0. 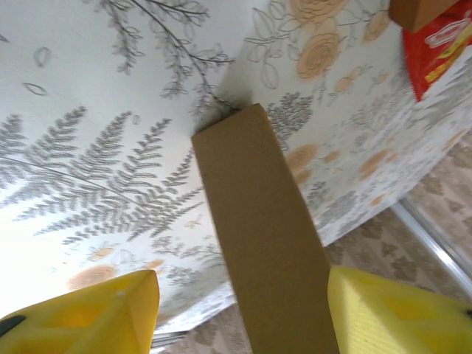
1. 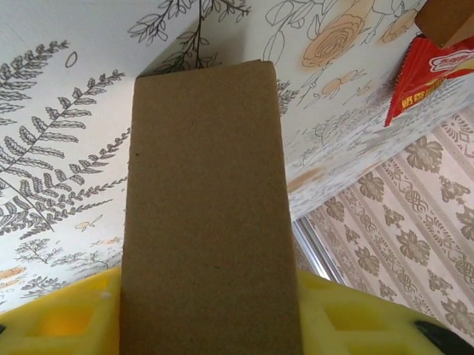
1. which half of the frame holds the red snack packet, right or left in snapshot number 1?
Right.
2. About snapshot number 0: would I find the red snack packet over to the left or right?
Right.
